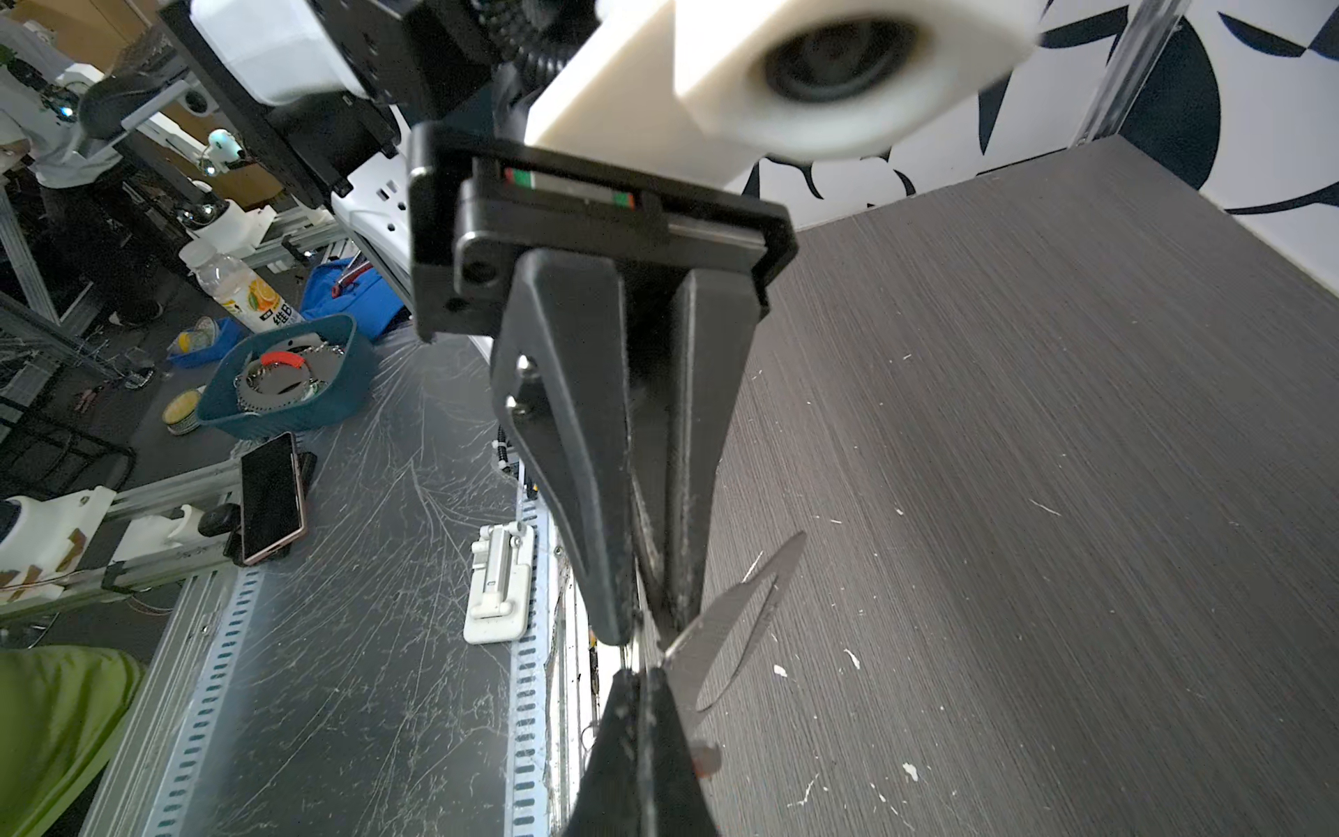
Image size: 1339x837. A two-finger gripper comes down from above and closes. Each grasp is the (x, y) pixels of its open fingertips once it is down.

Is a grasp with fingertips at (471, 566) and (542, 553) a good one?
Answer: Yes

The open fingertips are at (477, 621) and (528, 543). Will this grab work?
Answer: No

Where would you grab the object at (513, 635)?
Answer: [[467, 585], [542, 576]]

